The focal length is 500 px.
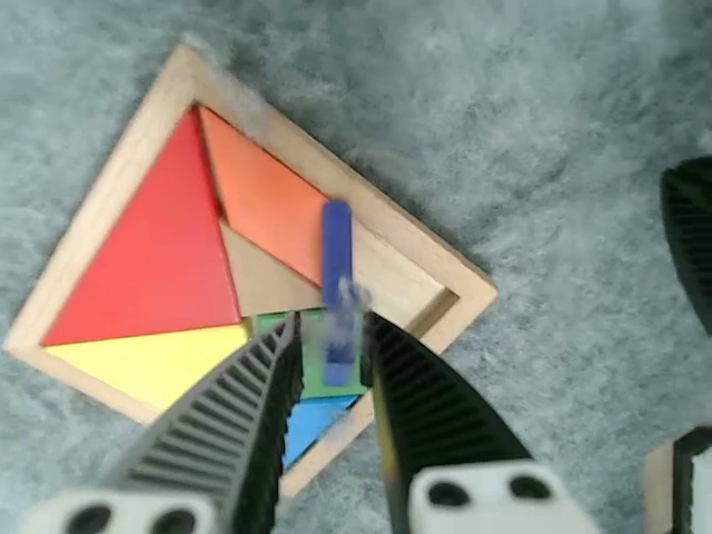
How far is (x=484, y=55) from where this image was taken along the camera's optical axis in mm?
121

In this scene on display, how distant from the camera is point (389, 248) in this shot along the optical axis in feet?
0.486

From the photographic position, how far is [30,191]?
14.4cm

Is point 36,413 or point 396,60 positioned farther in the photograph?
point 36,413

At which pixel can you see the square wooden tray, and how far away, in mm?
[451, 298], 158 mm

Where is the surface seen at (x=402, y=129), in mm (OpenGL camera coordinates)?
(15, 34, -131)

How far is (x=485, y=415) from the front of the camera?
9.2 cm

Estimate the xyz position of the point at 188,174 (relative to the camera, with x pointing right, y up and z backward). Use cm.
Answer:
(-4.1, 2.4, -13.5)

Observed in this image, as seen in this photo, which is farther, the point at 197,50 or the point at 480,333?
the point at 480,333

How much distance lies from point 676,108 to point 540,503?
106mm

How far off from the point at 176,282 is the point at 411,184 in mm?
75

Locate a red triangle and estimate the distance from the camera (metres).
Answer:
(156, 260), 0.149 metres

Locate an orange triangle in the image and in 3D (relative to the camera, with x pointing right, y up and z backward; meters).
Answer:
(263, 194), at (-0.022, 0.019, -0.139)

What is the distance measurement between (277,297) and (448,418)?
77 millimetres

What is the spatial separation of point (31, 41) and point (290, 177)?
0.225ft

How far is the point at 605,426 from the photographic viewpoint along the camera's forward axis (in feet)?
0.629

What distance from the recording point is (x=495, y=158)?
0.441 ft

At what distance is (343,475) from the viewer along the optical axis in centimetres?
20.8

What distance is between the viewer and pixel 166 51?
0.400 ft
